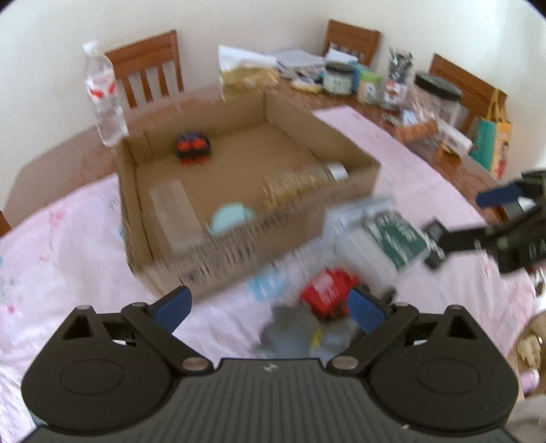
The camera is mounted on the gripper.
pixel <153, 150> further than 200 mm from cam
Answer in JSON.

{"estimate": true}

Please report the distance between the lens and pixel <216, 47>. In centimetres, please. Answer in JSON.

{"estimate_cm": 103.1}

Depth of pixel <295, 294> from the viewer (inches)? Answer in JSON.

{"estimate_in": 9.2}

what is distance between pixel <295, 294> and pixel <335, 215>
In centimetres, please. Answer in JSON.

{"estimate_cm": 8.3}

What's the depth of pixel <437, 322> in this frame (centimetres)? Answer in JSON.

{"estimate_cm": 7.4}

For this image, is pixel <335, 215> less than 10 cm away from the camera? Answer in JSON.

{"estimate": false}

